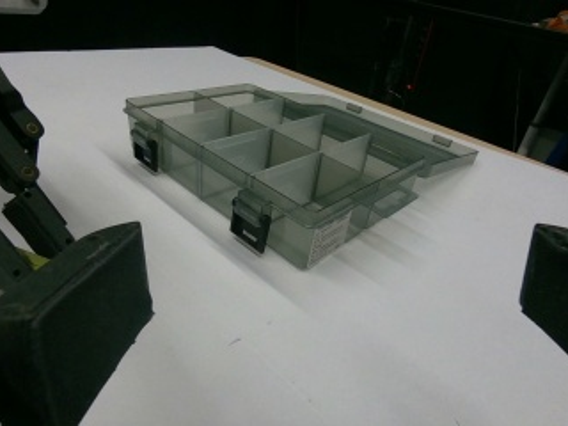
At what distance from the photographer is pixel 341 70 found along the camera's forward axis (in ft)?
6.82

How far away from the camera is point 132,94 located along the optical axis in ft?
1.41

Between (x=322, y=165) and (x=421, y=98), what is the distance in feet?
6.12

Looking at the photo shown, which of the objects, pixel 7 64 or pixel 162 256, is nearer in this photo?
pixel 162 256

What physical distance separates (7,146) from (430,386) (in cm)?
21.4

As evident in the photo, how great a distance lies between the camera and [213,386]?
0.15m

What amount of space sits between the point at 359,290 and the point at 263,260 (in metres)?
0.06

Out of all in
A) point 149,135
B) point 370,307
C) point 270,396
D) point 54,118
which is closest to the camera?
point 270,396

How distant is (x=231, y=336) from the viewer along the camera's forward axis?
0.18m

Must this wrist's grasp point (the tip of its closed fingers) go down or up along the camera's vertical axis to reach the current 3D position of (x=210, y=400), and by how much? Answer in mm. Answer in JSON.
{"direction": "down", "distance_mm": 66}

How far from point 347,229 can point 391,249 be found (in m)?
0.04

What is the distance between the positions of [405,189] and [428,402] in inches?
5.18

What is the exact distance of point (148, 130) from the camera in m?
0.28

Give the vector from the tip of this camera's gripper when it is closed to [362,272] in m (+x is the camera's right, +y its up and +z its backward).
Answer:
(0.032, -0.028, -0.112)

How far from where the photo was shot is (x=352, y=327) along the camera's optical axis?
18.8cm

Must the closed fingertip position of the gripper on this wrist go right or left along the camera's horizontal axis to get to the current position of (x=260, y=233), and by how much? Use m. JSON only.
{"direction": "left", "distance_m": 0.027}

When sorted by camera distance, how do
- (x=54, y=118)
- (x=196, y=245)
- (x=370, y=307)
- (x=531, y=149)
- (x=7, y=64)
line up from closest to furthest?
(x=370, y=307), (x=196, y=245), (x=54, y=118), (x=7, y=64), (x=531, y=149)

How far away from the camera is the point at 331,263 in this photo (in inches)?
8.97

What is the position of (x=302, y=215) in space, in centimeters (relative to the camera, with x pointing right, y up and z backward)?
(1.0, -0.1, -19.8)

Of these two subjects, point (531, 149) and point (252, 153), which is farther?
point (531, 149)

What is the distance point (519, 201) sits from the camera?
325 mm

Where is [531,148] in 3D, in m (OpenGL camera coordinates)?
(0.984, 0.257, -1.480)

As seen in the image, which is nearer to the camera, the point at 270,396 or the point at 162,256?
the point at 270,396

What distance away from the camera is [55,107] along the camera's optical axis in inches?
14.71

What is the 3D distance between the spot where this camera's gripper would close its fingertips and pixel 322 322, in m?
0.09

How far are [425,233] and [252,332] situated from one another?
0.15 meters

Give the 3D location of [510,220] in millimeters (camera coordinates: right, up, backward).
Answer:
(178, -6, -294)
